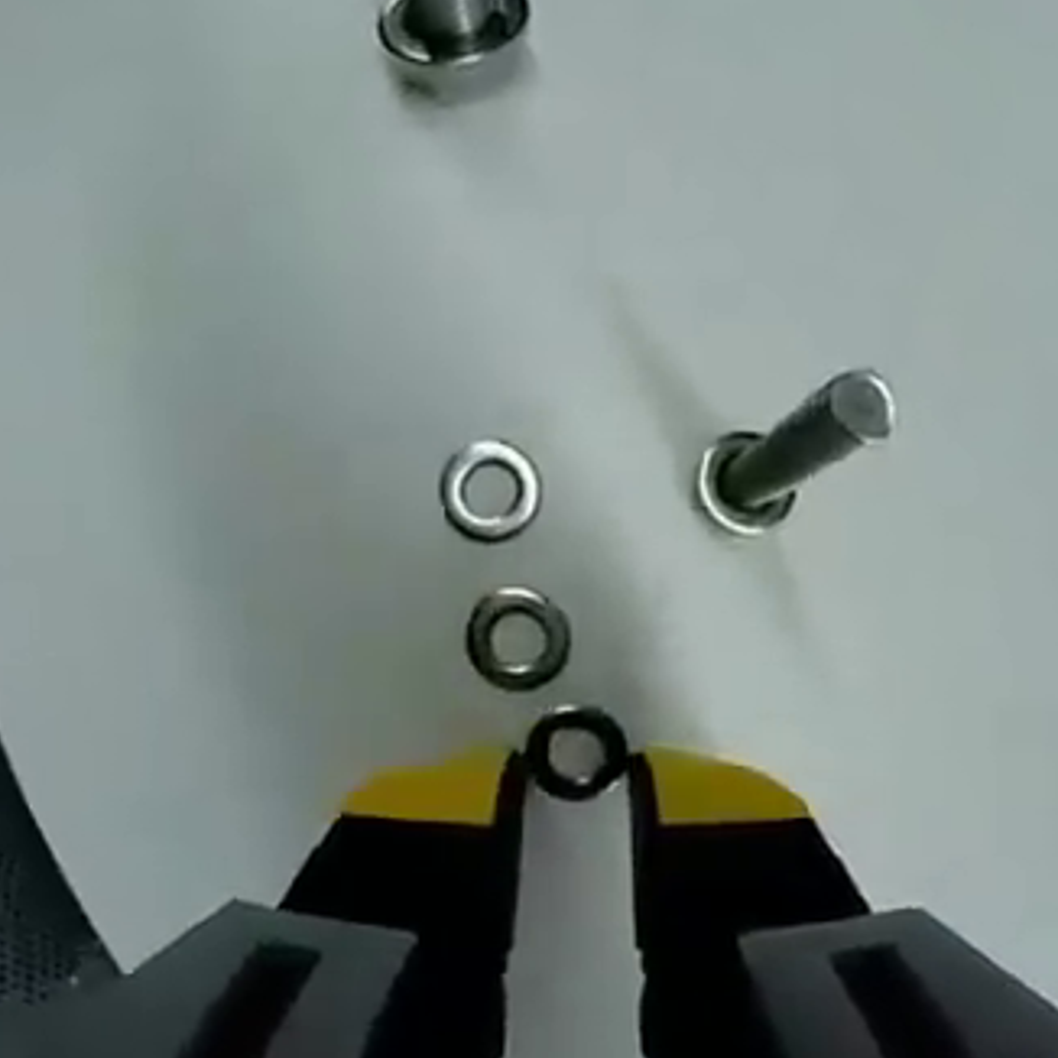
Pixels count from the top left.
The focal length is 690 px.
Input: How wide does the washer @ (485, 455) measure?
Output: 19mm
